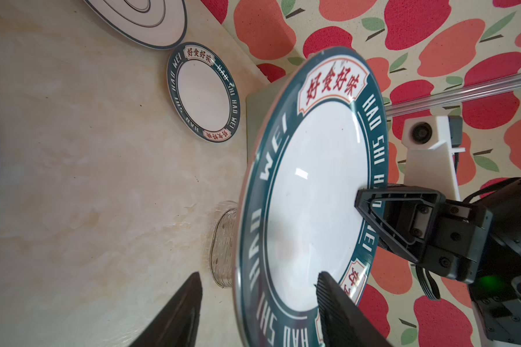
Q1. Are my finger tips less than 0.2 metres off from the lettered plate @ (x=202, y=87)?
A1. no

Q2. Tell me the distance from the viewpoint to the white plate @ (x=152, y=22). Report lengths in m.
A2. It's 0.316 metres away.

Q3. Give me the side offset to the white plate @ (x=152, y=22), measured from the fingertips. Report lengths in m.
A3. It's 0.172 metres left.

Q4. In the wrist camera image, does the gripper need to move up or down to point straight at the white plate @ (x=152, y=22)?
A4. In the picture, up.

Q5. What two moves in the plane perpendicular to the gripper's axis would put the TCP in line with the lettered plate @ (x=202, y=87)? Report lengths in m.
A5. Move the gripper 0.114 metres left and 0.050 metres up.

